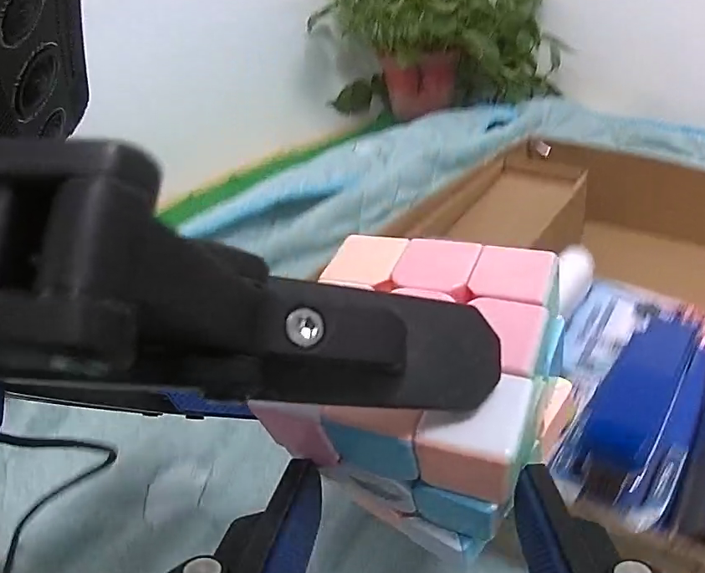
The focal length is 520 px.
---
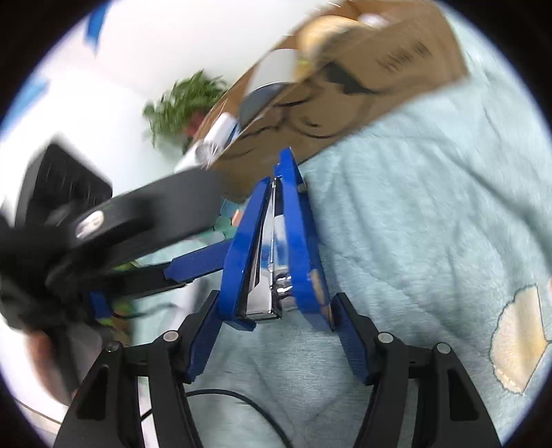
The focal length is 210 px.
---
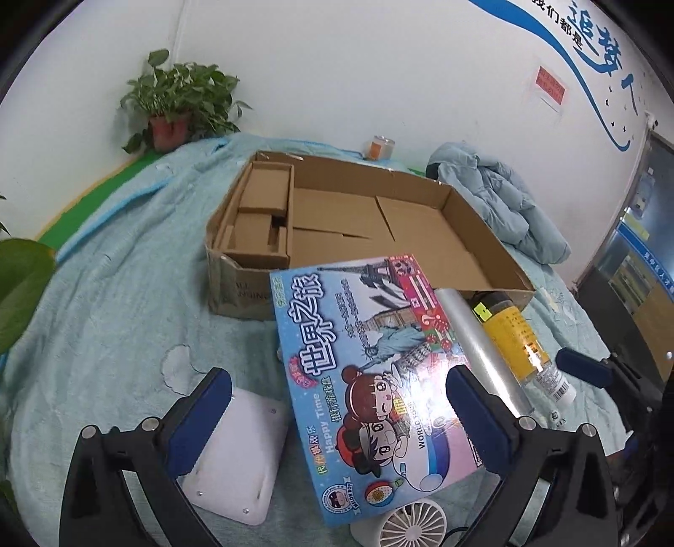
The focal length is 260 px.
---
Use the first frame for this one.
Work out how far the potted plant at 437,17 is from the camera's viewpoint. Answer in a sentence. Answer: I'd say 71.2 centimeters.
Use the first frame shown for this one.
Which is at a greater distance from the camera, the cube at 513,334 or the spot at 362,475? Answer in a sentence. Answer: The spot at 362,475 is the farther one.
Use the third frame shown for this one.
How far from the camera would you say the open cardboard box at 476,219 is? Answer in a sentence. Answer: Its depth is about 45.1 centimeters.
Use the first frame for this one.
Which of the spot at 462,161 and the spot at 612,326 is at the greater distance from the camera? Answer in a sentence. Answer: It's the spot at 462,161.
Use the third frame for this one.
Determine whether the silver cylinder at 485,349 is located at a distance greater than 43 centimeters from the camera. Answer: No
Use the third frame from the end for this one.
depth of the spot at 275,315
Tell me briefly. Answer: 7.4 centimeters or so.
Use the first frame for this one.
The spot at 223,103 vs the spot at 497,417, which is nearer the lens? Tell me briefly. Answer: the spot at 497,417
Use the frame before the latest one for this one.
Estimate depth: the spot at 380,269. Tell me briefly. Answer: Looks like 12.4 centimeters.
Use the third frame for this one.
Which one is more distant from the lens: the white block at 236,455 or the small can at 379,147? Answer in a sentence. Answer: The small can sits farther back.
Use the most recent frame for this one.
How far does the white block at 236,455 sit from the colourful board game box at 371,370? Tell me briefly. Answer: About 11.6 centimeters, straight-line.
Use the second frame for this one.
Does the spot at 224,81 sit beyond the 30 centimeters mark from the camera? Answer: Yes
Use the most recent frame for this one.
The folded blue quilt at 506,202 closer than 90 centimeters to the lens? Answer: Yes
